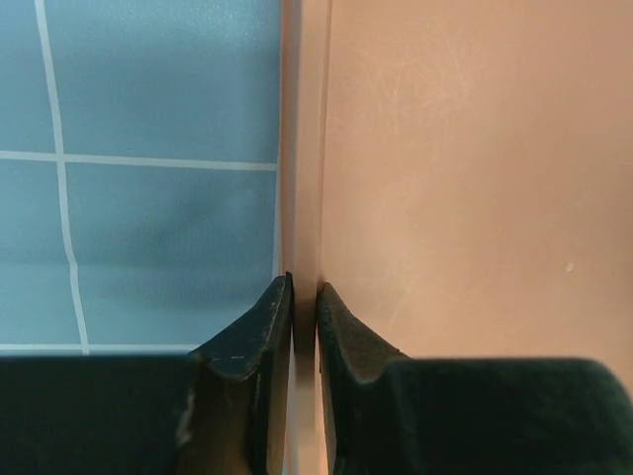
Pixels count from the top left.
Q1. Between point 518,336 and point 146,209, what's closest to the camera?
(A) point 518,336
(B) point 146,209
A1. B

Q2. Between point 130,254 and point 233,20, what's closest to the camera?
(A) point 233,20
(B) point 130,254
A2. A

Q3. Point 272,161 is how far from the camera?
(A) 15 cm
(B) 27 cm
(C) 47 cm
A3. A

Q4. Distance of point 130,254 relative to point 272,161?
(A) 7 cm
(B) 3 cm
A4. A

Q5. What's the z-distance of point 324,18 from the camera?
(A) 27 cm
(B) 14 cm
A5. B

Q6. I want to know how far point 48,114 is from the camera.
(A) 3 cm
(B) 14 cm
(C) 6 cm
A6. B

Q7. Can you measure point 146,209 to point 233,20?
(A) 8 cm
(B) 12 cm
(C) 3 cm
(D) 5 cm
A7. A

